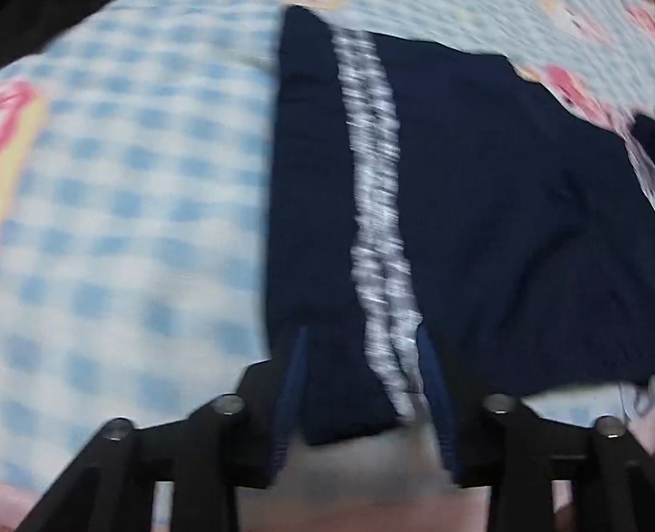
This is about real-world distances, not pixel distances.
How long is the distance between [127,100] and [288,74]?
9.9 cm

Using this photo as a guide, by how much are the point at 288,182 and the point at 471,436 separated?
0.144 metres

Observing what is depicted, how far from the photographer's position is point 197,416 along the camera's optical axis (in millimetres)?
77

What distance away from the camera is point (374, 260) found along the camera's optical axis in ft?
0.575

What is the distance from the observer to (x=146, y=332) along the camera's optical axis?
5.29 inches

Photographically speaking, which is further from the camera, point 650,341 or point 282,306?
point 650,341

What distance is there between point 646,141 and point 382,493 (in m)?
0.428

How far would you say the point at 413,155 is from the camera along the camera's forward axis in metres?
0.209

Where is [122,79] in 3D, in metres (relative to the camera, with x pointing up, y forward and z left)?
(0.107, 0.185, 0.125)

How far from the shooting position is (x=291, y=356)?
104 mm

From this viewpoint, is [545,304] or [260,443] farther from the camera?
[545,304]

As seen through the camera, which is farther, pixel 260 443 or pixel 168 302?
pixel 168 302

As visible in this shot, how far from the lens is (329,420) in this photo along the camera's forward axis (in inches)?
5.48

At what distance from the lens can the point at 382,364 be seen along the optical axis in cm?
15.4

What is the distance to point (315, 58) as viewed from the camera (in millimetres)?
220

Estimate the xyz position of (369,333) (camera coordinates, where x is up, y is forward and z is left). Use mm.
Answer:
(-28, 159, -17)

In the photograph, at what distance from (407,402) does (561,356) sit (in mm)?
93

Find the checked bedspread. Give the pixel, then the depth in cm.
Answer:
(133,169), 16.4 cm
